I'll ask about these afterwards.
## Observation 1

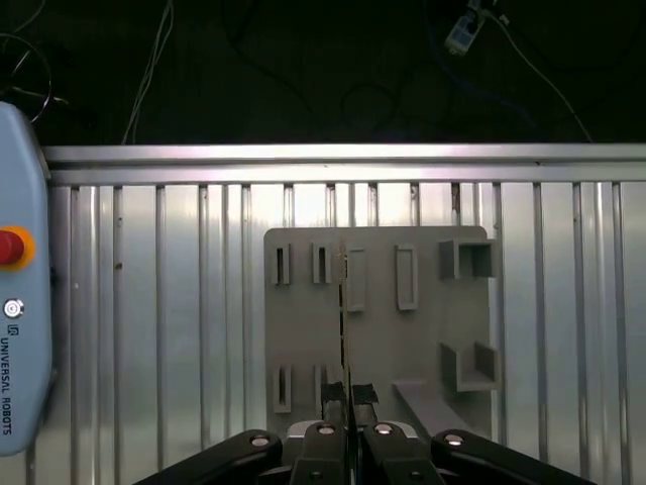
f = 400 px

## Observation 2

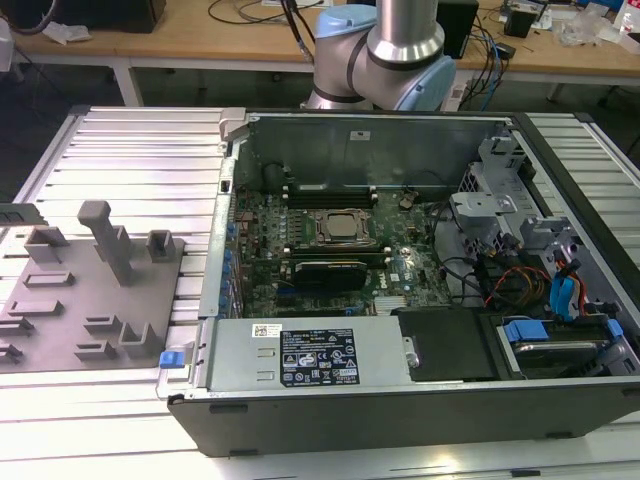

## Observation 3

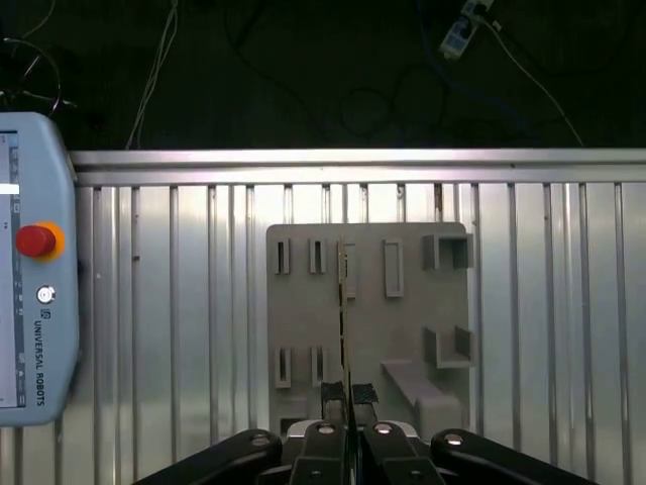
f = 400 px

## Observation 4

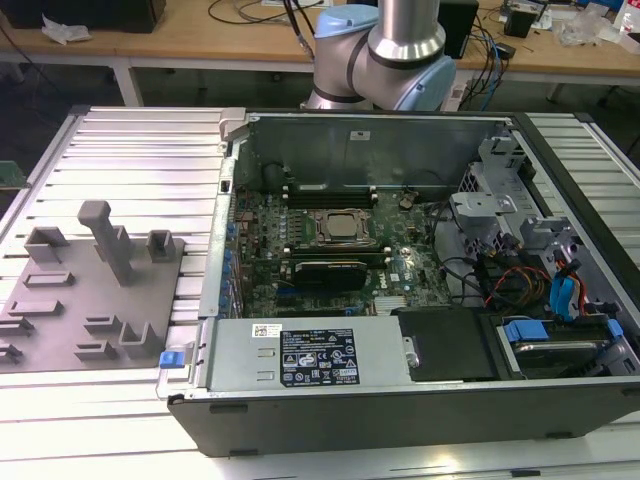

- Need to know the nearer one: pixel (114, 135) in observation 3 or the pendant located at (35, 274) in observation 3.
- The pendant located at (35, 274) in observation 3
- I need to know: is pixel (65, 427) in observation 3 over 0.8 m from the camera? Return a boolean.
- False
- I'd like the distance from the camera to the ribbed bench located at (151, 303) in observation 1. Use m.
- About 0.369 m
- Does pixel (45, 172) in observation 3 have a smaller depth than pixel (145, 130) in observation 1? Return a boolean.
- True
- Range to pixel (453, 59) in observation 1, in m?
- About 1.238 m
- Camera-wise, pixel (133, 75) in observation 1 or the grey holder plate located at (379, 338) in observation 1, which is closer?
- The grey holder plate located at (379, 338) in observation 1
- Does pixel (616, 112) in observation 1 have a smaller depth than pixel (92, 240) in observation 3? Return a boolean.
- False
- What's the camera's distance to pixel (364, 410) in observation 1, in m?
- About 0.135 m
